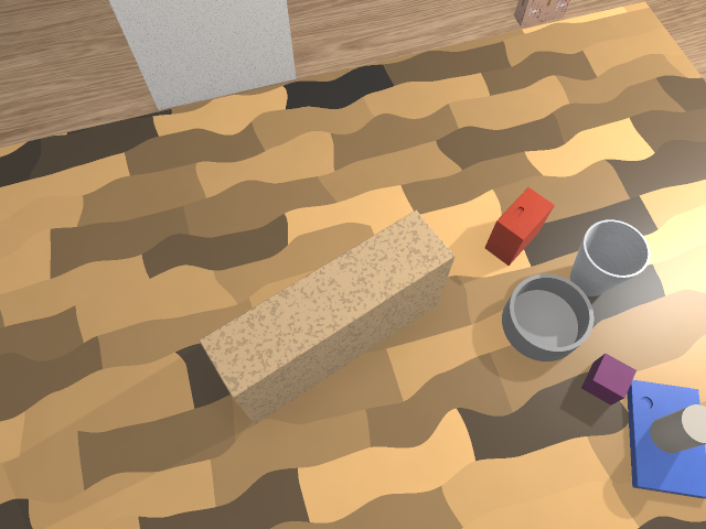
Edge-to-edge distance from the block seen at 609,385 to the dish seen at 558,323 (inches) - 1.0 inches
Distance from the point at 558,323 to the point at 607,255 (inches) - 4.1 inches
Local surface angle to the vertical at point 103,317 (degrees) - 90°
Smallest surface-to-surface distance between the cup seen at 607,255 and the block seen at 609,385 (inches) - 3.0 inches
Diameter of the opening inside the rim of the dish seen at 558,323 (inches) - 3.3 inches
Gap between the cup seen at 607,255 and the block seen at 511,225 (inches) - 1.9 inches
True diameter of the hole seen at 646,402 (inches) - 0.5 inches
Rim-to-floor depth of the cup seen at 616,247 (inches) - 3.2 inches
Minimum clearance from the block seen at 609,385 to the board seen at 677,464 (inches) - 0.2 inches
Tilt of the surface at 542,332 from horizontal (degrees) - 0°
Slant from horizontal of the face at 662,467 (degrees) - 0°
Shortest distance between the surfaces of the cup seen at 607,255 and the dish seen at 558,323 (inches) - 0.5 inches
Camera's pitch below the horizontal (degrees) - 64°
